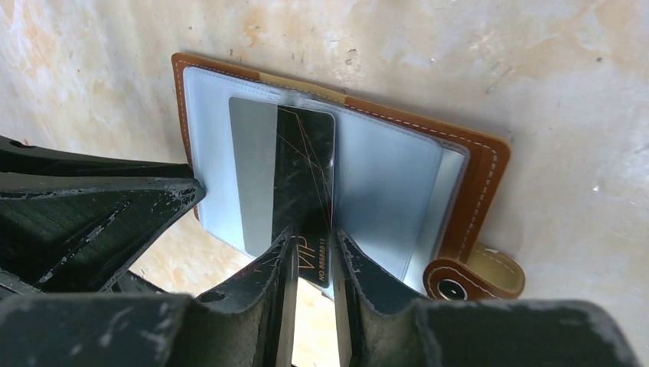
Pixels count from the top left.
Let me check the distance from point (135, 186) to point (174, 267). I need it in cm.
Roughly 13.8 centimeters in a straight line.

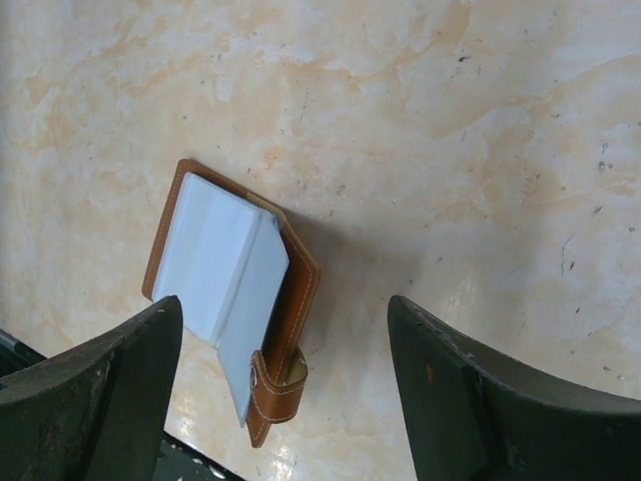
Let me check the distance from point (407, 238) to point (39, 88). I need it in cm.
Roughly 34.7 centimeters in a straight line.

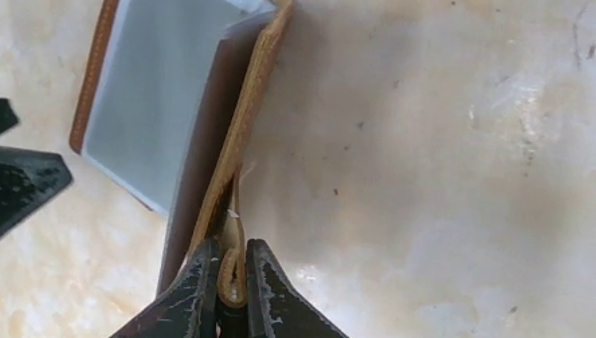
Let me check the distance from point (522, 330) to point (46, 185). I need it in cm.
Roughly 15.6 centimeters in a straight line.

